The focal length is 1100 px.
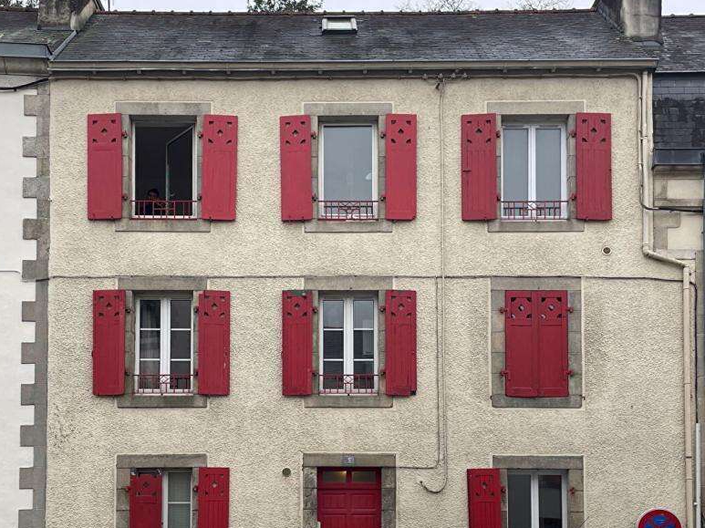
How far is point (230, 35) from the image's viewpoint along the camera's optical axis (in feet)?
54.0

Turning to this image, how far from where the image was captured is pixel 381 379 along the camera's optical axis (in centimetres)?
1458

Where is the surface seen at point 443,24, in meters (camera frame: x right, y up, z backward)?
(1.42, 3.74, -17.11)

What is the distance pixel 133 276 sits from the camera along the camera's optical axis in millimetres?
14621

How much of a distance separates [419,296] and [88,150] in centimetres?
486

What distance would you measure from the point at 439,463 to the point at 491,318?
203 cm

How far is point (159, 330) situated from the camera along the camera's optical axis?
1486 centimetres

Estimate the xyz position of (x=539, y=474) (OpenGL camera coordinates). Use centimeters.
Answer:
(250, -282, -1463)

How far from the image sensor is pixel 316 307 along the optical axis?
14.7 meters

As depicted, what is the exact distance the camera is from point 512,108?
48.6 ft

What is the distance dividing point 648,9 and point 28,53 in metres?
8.75

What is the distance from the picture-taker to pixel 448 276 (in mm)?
14640

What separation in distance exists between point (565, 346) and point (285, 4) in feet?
54.3

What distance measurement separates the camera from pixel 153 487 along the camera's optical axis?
14.4 meters

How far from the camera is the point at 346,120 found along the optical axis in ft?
49.2

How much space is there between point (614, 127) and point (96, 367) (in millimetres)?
7626

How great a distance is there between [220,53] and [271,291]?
348 cm

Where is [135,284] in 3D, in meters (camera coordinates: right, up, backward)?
(-2.89, -0.28, -14.60)
